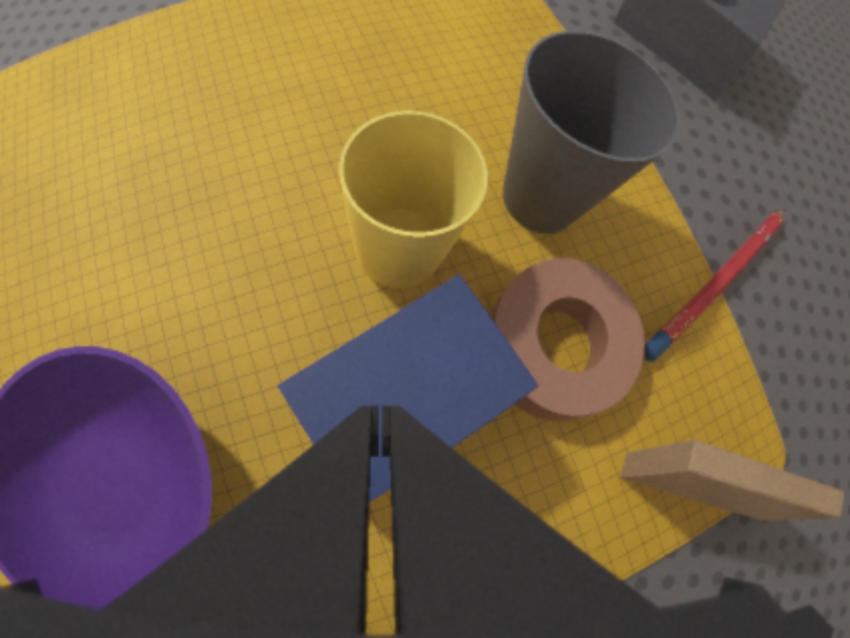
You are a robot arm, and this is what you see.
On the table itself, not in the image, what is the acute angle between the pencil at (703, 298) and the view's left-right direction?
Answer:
37 deg
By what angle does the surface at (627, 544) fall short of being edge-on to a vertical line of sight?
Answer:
90 deg
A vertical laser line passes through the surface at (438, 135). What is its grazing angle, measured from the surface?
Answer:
5 deg
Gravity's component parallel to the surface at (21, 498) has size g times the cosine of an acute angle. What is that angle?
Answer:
42 deg
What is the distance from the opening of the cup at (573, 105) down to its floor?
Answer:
7.7 cm
